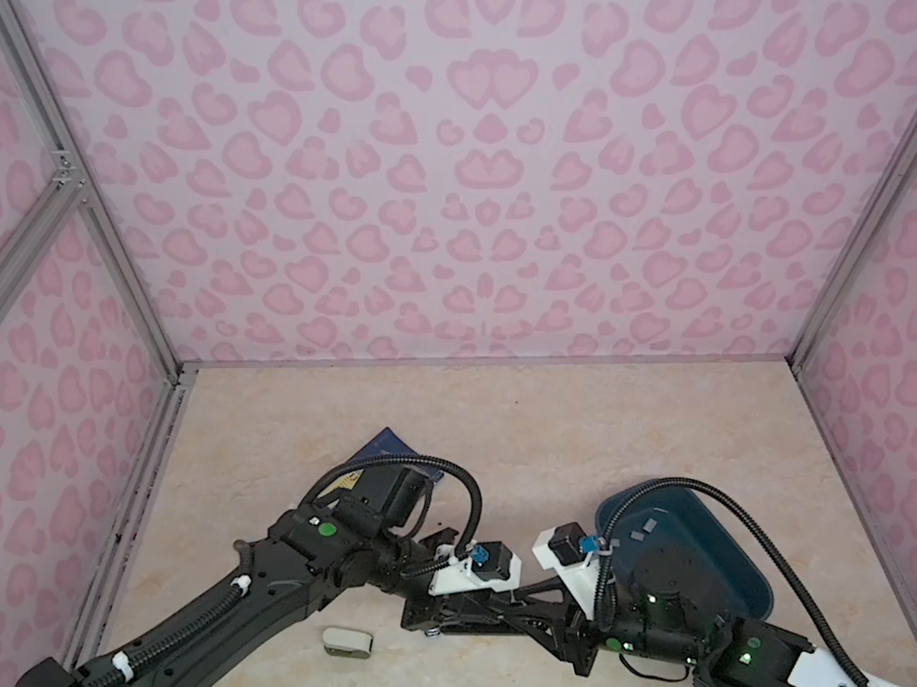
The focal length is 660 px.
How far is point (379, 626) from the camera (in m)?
0.912
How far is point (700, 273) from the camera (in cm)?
112.4
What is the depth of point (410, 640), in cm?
89.9
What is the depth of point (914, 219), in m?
0.962
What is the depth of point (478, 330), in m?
1.224
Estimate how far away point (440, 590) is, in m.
0.661
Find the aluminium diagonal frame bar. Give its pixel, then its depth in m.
(44, 216), 0.868 m
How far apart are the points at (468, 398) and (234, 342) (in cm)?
45.5
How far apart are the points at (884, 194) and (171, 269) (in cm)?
112.8
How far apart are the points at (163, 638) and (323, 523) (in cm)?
16.2
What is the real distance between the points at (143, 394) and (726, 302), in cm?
106.3
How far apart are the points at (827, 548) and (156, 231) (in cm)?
115.1
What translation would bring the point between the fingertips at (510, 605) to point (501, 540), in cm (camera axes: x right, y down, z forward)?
-1.8, -9.2, -10.5
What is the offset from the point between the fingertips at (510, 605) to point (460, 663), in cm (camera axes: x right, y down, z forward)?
-5.4, 12.1, 15.1
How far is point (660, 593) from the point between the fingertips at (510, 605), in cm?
20.4
